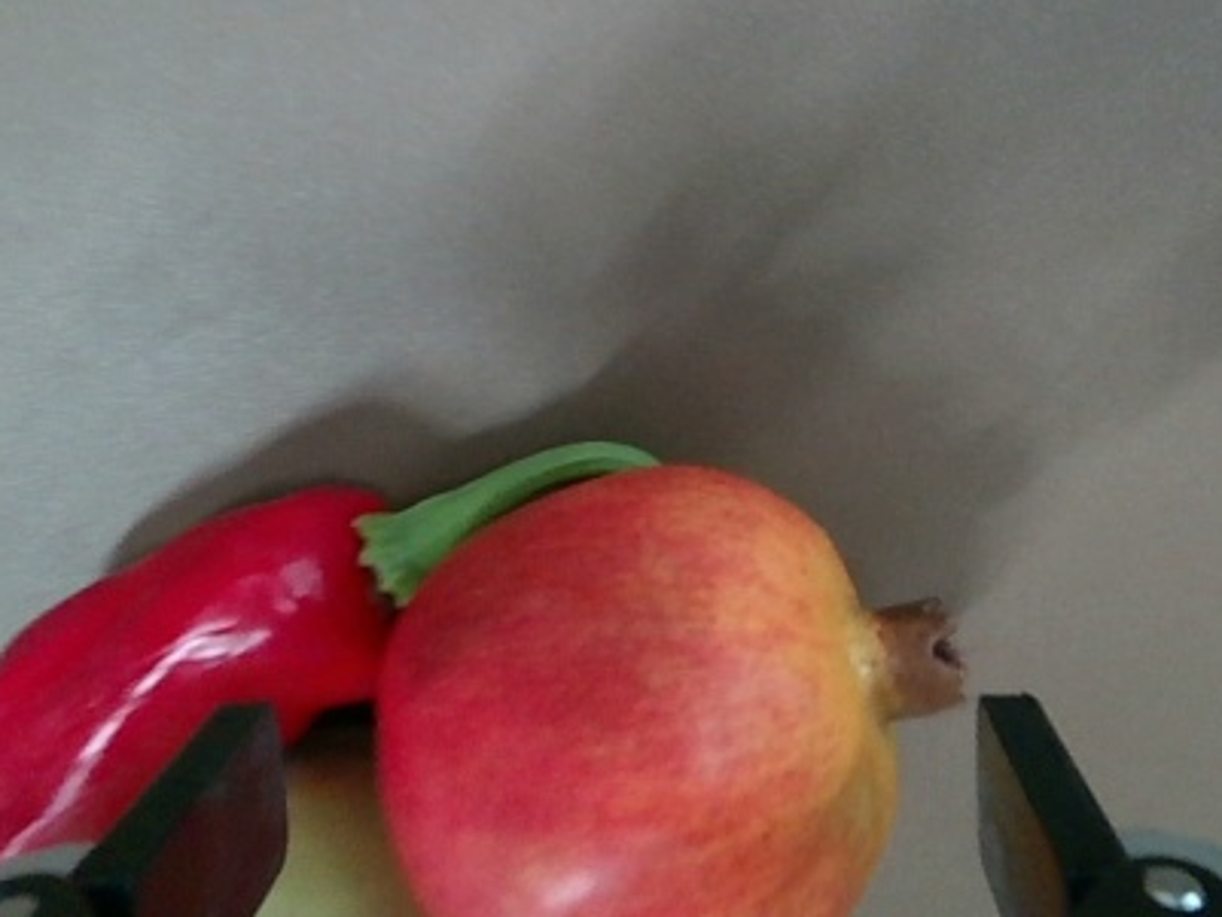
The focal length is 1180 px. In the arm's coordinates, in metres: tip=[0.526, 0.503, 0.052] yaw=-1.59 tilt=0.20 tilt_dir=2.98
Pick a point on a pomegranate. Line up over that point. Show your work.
Pomegranate: pixel (638, 726)
Spot straight below the gripper: (630, 717)
Error right in the picture: about 0.003 m
Error up in the picture: about 0.008 m
Picture right, in the arm's axes = (cos(yaw), sin(yaw)) = (cos(-1.59), sin(-1.59)) = (-0.019, -1.000)
Picture up, in the arm's axes = (-sin(yaw), cos(yaw)) = (1.000, -0.019)
Move = error right * picture right + error up * picture up = 0.003 * (-0.019, -1.000) + 0.008 * (1.000, -0.019) = (0.008, -0.003) m
New position = tip + move = (0.526, 0.503) + (0.008, -0.003) = (0.534, 0.500) m
Length of the move = sqrt(0.008^2 + (-0.003)^2) = 0.009 m
Lined up before the move (within 0.02 m)? 0.009 < 0.02, so yes
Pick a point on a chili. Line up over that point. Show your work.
Chili: pixel (126, 696)
Spot straight below the gripper: (630, 717)
Error right in the picture: about -0.078 m
Error up in the picture: about -0.006 m
Picture right, in the arm's axes = (cos(yaw), sin(yaw)) = (cos(-1.59), sin(-1.59)) = (-0.019, -1.000)
Picture up, in the arm's axes = (-sin(yaw), cos(yaw)) = (1.000, -0.019)
Move = error right * picture right + error up * picture up = -0.078 * (-0.019, -1.000) + (-0.006) * (1.000, -0.019) = (-0.005, 0.078) m
New position = tip + move = (0.526, 0.503) + (-0.005, 0.078) = (0.521, 0.581) m
Length of the move = sqrt((-0.005)^2 + 0.078^2) = 0.078 m
Lined up before the move (within 0.02 m)? 0.078 >= 0.02, so no
